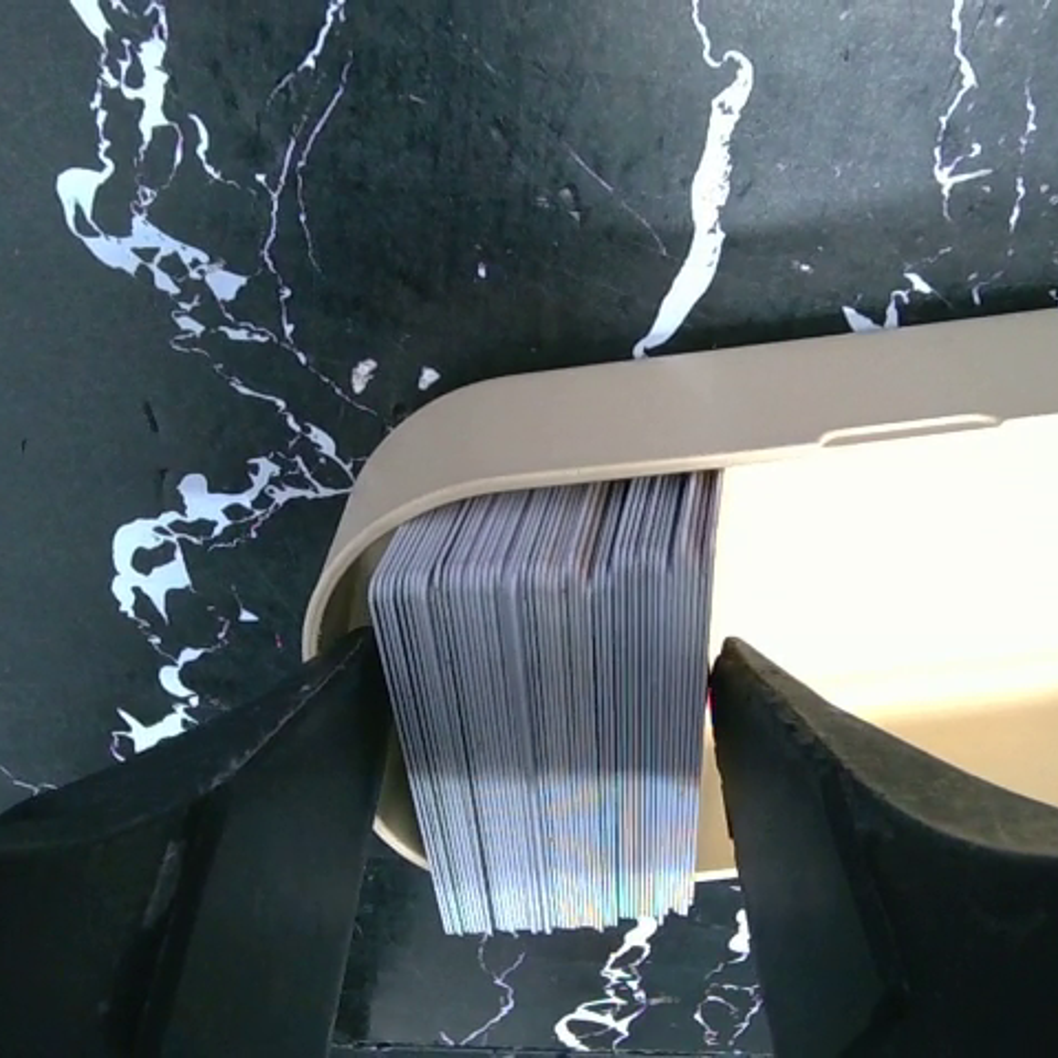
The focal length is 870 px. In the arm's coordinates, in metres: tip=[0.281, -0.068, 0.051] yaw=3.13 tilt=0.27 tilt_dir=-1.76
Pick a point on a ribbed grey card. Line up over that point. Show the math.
Ribbed grey card: pixel (538, 616)
Going straight down, the gripper lands at: (549, 644)
Gap right in the image ≈ -0.001 m
Gap up in the image ≈ 0.024 m
Image right, in the arm's axes = (cos(yaw), sin(yaw)) = (cos(3.13), sin(3.13)) = (-1.000, 0.012)
Image up, in the arm's axes = (-sin(yaw), cos(yaw)) = (-0.012, -1.000)
Move = gap right × image right + gap up × image up = -0.001 × (-1.000, 0.012) + 0.024 × (-0.012, -1.000) = (0.001, -0.024) m
Target = tip + move = (0.281, -0.068) + (0.001, -0.024) = (0.282, -0.092) m
Length of the move = √(0.001² + (-0.024)²) = 0.024 m
Lined up before moving (within 0.02 m)? 0.024 ≥ 0.02, so no
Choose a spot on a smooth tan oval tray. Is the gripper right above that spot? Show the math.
Smooth tan oval tray: pixel (999, 530)
Going straight down, the gripper lands at: (549, 644)
Gap right in the image ≈ 0.093 m
Gap up in the image ≈ 0.000 m
Image right, in the arm's axes = (cos(yaw), sin(yaw)) = (cos(3.13), sin(3.13)) = (-1.000, 0.012)
Image up, in the arm's axes = (-sin(yaw), cos(yaw)) = (-0.012, -1.000)
Move = gap right × image right + gap up × image up = 0.093 × (-1.000, 0.012) + 0.000 × (-0.012, -1.000) = (-0.093, 0.001) m
Target = tip + move = (0.281, -0.068) + (-0.093, 0.001) = (0.188, -0.067) m
Length of the move = √((-0.093)² + 0.001²) = 0.093 m
Lined up (within 0.02 m)? 0.093 ≥ 0.02, so no
